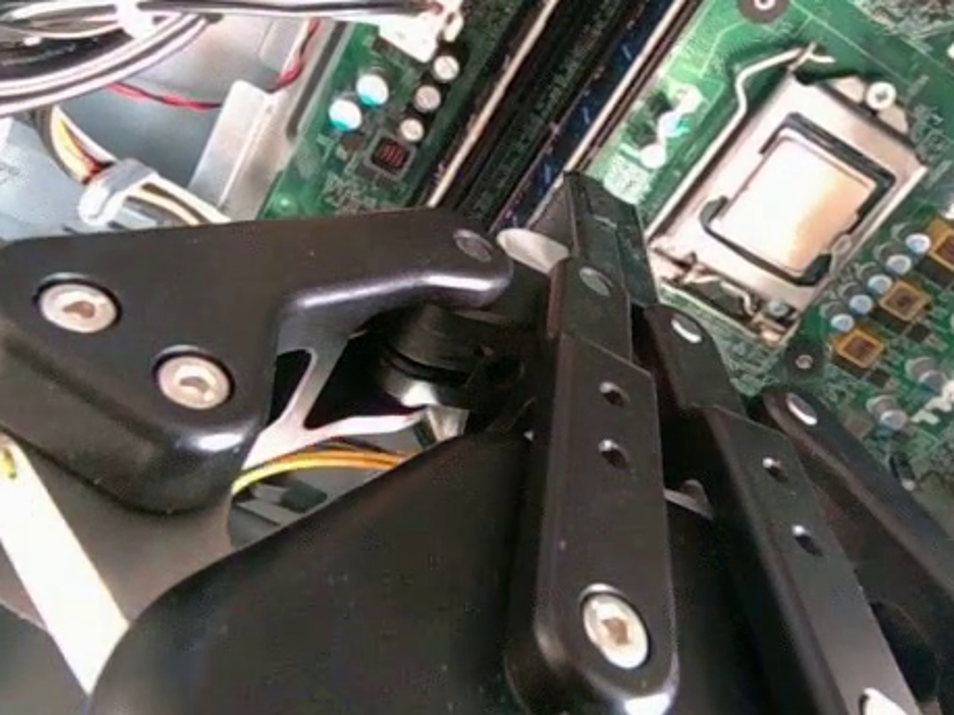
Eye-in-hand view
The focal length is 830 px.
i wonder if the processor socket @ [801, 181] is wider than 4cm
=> Yes.
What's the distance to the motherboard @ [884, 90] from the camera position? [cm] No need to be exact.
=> The motherboard @ [884, 90] is at a depth of 20cm.
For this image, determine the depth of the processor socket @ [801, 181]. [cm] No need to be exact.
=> The estimated depth of the processor socket @ [801, 181] from the camera is 21cm.
